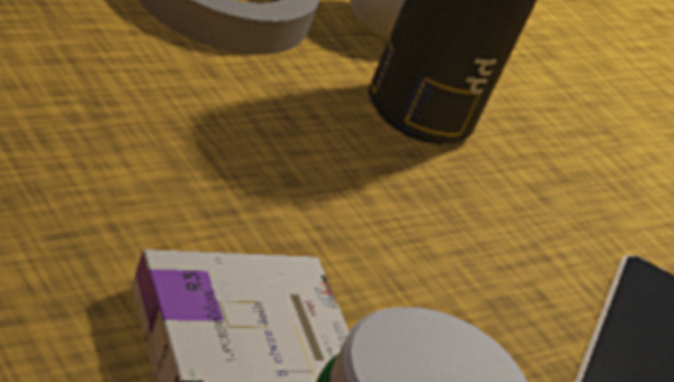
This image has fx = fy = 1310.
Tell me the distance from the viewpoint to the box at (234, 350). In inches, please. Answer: 21 in.
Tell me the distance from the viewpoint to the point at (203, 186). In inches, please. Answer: 26 in.
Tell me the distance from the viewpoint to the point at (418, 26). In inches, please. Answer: 28 in.
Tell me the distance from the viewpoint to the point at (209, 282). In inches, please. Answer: 22 in.
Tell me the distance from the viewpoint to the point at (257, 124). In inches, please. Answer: 28 in.
